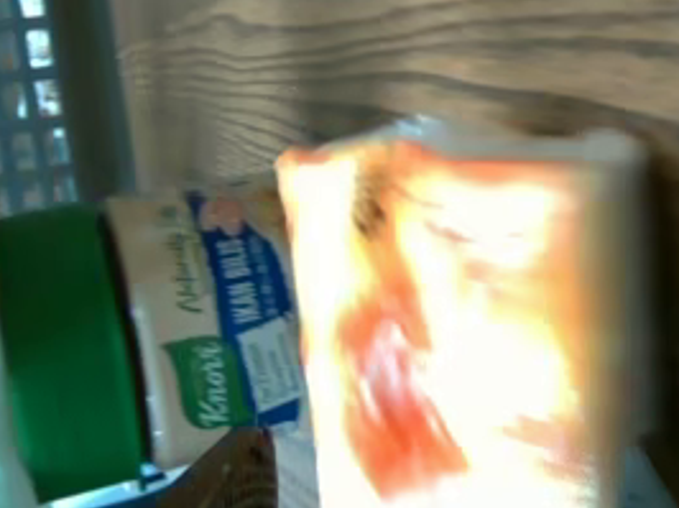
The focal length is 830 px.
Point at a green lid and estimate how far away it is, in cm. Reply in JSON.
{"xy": [72, 384], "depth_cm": 16.6}
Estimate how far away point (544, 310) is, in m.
0.099
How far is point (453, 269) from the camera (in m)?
0.106
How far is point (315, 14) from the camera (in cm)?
22.4
